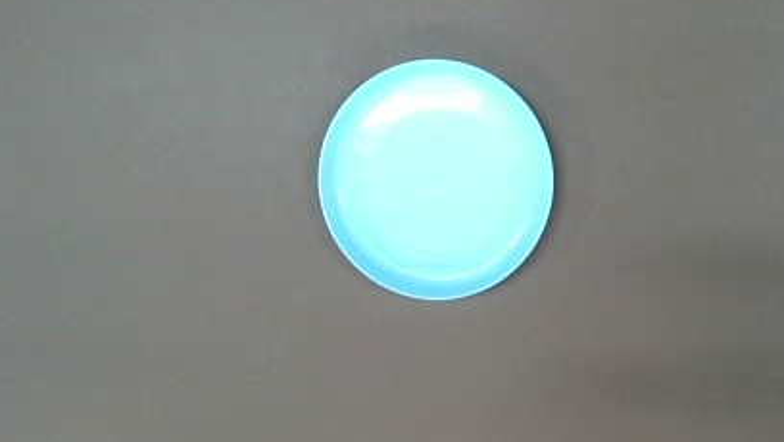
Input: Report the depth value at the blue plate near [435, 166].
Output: 58.7 centimeters, roughly.
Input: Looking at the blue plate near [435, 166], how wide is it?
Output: Looks like 18.3 centimeters.
